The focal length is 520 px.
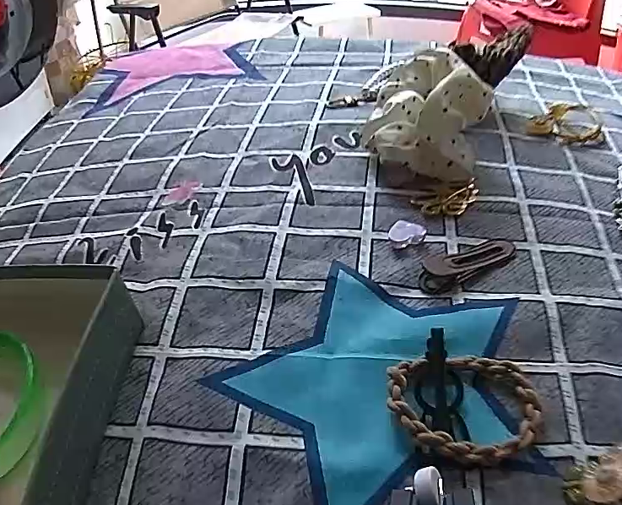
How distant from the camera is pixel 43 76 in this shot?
5.605ft

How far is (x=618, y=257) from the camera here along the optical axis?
244mm

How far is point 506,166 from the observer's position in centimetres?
31.0

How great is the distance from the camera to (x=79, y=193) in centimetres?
32.8

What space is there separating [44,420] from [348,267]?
15.6cm

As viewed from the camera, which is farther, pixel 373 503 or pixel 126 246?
pixel 126 246

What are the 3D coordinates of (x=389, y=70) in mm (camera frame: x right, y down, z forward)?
(60, -160, 432)

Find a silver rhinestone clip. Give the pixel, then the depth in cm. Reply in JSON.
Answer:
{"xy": [428, 494], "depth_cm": 10.7}

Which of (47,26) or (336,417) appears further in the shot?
(47,26)

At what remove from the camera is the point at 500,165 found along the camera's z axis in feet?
1.019

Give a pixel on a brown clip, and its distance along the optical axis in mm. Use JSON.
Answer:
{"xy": [466, 261], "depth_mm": 242}

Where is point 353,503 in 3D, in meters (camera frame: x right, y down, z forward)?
(0.012, 0.084, 0.162)

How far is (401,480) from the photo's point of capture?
0.547 feet

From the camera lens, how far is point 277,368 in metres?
0.208

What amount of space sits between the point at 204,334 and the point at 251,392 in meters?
0.039

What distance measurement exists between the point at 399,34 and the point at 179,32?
32.57 inches

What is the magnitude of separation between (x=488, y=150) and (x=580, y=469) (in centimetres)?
22.2

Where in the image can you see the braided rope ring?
(466,410)

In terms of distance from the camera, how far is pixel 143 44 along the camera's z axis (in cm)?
135.6

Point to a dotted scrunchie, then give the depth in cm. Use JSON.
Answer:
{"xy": [428, 122], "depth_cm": 27.7}

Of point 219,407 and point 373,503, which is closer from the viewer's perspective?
point 373,503
